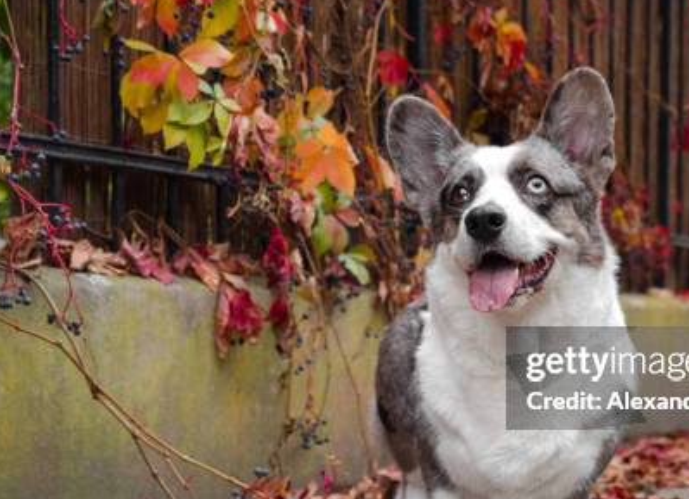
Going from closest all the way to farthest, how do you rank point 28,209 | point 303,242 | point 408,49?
point 28,209 → point 303,242 → point 408,49

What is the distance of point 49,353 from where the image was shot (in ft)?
11.4

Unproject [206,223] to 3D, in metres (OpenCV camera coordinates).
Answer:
(-0.44, -0.08, 4.30)

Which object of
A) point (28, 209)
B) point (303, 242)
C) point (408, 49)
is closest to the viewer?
point (28, 209)

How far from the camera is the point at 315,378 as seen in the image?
4.46 meters

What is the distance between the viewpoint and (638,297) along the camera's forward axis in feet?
21.4

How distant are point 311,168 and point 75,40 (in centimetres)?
82

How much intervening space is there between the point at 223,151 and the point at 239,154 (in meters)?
0.09

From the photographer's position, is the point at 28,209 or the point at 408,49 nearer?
the point at 28,209

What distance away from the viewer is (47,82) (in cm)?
374

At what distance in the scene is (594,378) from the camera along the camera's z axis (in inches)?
123

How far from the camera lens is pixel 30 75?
12.2 feet

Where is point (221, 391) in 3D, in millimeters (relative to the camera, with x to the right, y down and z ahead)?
(-365, 422, 4057)

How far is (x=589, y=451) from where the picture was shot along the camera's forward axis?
3058mm

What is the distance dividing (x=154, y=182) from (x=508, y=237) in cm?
149

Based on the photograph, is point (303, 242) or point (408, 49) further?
point (408, 49)

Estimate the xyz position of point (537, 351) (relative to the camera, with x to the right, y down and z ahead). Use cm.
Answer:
(45, 24, 313)

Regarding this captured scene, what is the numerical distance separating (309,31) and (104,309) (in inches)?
54.2

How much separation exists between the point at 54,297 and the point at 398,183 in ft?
4.75

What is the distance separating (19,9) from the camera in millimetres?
3705

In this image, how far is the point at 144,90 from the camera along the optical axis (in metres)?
3.59

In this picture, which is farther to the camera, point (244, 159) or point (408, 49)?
point (408, 49)

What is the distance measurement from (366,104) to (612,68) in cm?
227
